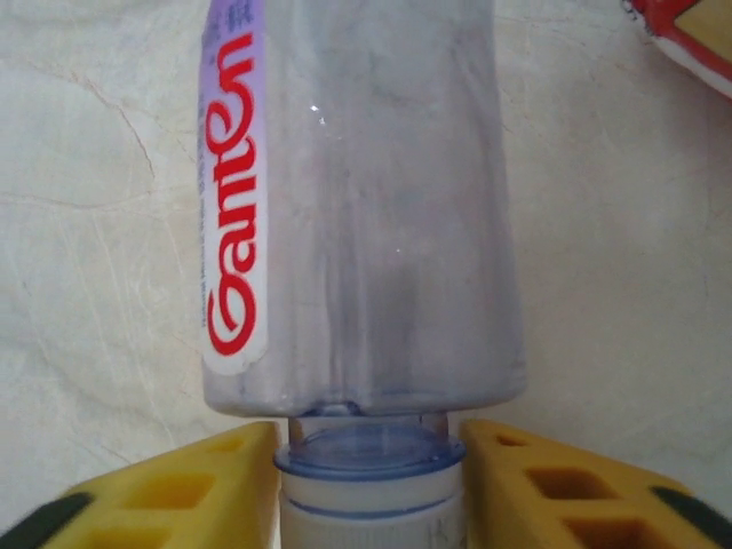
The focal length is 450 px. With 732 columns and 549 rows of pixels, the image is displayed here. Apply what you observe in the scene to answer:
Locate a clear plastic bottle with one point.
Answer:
[366,206]

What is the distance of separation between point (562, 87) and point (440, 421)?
84 mm

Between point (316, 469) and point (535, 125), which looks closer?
point (316, 469)

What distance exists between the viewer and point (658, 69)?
3.99 inches

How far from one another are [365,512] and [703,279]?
0.085 m

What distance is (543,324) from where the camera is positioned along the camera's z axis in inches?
3.96

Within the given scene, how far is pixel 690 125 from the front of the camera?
9.8cm

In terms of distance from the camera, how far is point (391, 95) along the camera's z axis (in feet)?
0.203

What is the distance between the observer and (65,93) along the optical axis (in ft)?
0.472

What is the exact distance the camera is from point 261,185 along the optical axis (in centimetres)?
6.2

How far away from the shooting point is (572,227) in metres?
0.102

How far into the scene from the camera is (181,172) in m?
0.129

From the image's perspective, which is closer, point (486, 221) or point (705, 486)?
point (486, 221)

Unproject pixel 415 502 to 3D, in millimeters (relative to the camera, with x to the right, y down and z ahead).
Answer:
(8, 33, 65)

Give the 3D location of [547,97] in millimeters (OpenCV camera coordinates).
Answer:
(45, -43, 107)

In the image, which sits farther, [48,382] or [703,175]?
[48,382]

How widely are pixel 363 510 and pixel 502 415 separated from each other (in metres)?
0.048

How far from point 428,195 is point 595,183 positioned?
0.061 metres
